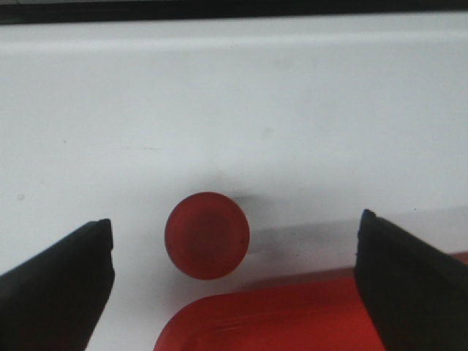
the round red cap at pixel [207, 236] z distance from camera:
6.4 inches.
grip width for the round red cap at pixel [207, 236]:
1.5 inches.
